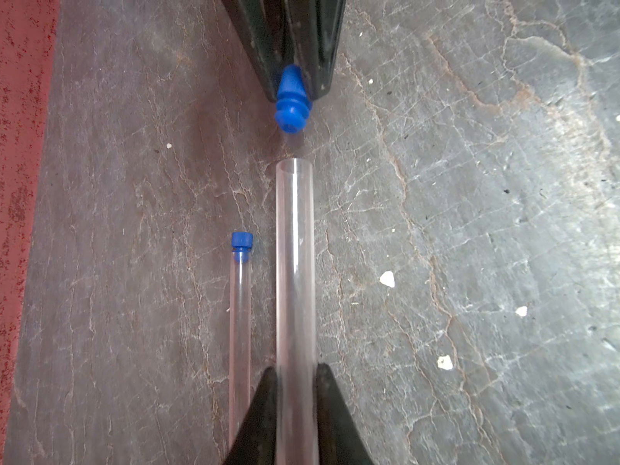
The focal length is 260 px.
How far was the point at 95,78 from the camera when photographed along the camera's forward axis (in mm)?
345

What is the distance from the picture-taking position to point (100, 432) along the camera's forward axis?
237mm

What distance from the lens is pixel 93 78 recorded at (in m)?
0.346

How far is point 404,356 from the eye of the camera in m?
0.149

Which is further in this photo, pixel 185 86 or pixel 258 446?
pixel 185 86

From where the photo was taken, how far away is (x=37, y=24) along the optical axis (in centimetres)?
42.1

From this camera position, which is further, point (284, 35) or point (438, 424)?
point (438, 424)

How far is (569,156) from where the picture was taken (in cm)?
13.4

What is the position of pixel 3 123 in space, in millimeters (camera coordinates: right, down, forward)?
(-451, -151, 361)

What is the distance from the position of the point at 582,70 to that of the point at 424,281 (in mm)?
127

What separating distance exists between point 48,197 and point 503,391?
0.521m

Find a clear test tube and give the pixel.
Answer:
(295, 261)

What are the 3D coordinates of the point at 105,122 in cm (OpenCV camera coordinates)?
(-25.9, -13.1, 31.6)

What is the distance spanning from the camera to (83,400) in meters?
0.254

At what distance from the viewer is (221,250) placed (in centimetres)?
21.3

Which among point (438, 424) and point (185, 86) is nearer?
point (438, 424)

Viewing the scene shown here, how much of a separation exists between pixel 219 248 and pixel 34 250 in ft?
1.079

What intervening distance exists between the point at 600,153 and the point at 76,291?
44.6cm
